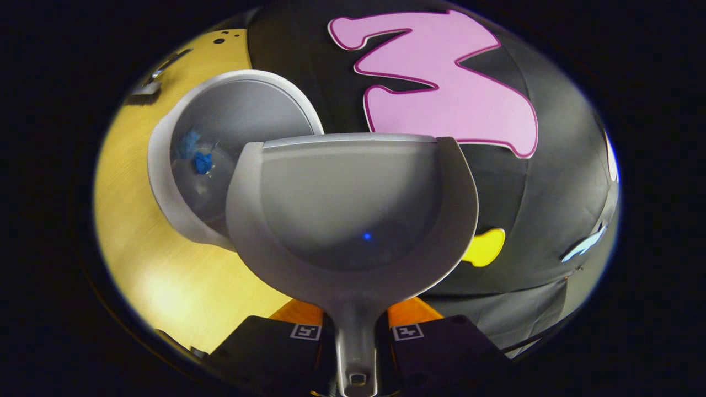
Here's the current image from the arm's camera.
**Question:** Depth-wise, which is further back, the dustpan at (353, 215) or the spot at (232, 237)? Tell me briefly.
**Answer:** The dustpan at (353, 215) is the farther one.

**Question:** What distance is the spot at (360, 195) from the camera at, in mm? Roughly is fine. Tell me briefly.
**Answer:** Maybe 148 mm.

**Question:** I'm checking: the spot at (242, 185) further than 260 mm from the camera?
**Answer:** No

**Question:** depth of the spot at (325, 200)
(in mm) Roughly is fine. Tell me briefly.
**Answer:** Around 148 mm.

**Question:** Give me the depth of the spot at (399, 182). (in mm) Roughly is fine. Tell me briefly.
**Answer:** Looks like 148 mm.

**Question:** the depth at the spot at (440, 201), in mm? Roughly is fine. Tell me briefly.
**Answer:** I'd estimate 148 mm.

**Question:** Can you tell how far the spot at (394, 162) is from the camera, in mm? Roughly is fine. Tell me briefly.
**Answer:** Looks like 148 mm.

